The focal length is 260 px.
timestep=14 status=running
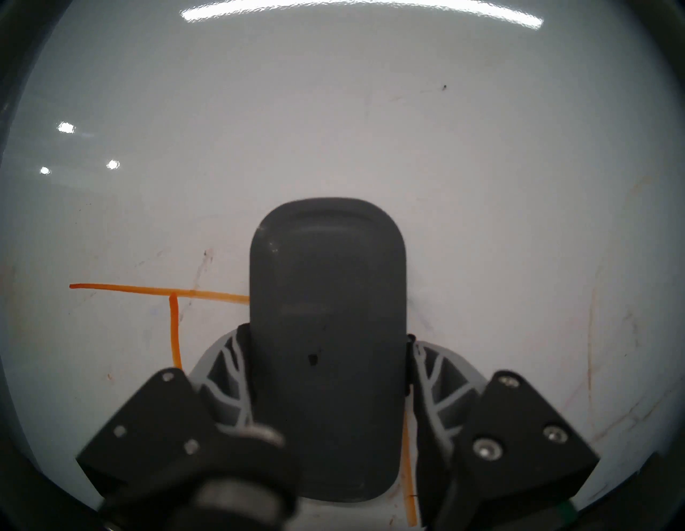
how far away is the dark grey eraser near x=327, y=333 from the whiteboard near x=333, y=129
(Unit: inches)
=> 3.3 inches
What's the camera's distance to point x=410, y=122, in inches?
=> 4.1 inches
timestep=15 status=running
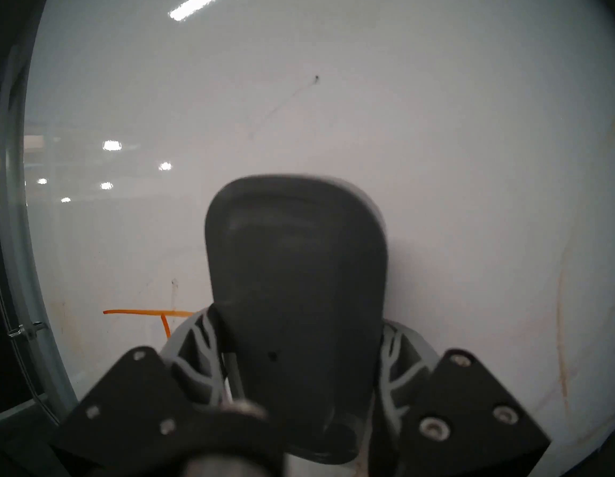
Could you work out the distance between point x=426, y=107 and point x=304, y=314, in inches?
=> 3.2 inches
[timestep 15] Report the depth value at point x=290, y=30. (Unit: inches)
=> 3.9 inches
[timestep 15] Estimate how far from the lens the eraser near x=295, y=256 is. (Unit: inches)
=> 2.9 inches
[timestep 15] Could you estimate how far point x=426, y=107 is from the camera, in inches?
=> 3.4 inches
